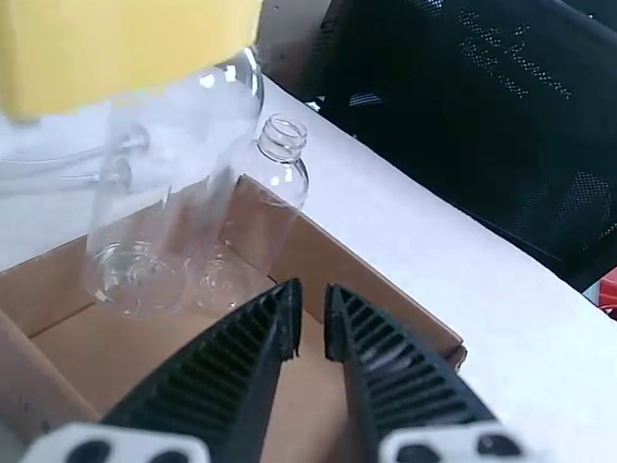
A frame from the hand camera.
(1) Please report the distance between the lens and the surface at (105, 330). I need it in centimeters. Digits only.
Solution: 23.0
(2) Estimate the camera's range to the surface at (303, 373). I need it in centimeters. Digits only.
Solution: 26.0
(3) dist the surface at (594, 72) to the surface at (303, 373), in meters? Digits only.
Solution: 0.414
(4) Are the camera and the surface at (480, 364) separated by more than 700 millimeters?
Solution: nope
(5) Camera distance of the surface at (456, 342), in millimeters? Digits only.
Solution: 243
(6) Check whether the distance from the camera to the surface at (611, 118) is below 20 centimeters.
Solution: nope
